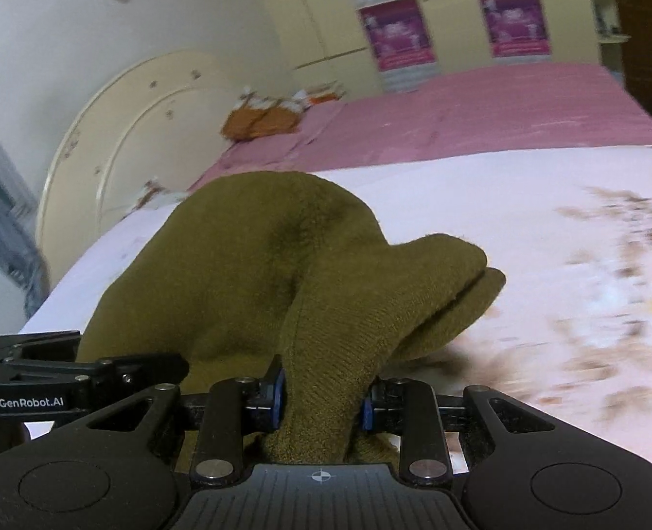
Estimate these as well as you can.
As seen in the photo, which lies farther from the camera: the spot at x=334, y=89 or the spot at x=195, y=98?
The spot at x=334, y=89

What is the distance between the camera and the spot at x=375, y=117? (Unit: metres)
1.49 meters

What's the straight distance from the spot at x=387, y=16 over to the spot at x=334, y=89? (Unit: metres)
0.59 meters

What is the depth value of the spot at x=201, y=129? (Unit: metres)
1.48 meters

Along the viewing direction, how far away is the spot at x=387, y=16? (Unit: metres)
1.75 meters

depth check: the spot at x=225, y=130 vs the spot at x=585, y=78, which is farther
The spot at x=225, y=130

